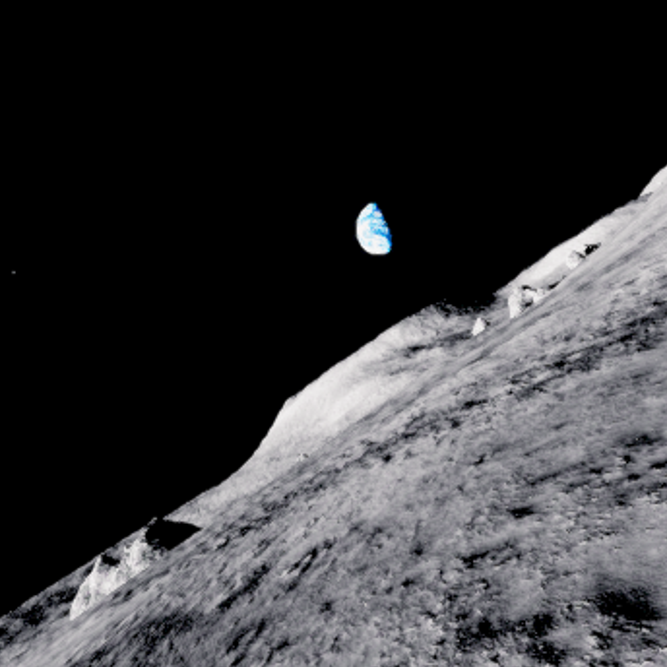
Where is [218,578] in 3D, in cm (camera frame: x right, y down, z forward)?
(-433, 953, 2445)

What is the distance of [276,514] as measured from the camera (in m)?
35.7

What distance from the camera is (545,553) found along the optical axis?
6994 millimetres

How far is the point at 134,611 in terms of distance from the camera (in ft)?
110

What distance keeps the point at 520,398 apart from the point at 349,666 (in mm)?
13253

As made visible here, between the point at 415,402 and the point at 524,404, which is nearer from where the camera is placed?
the point at 524,404

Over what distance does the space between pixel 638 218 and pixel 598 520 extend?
69958mm

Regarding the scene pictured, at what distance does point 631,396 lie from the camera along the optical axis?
11.1 meters

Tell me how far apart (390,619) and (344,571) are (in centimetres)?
442

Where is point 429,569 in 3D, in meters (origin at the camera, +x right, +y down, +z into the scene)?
(1.48, 3.55, 9.18)

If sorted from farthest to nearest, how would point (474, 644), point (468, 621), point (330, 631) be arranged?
point (330, 631) > point (468, 621) > point (474, 644)

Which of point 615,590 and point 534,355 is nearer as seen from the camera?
point 615,590

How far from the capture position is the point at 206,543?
168 ft

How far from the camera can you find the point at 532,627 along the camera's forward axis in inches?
222

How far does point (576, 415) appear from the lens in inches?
487

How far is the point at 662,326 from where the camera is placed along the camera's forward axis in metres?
15.7

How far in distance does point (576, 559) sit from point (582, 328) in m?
21.8

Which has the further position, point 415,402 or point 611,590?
point 415,402

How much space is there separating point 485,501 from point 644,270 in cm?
2410

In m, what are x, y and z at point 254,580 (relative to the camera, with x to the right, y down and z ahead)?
(-2.20, 7.28, 18.42)

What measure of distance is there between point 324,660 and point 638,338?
12305 millimetres

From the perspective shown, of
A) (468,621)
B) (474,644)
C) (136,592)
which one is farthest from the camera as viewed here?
(136,592)

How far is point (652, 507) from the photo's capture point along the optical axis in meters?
6.33
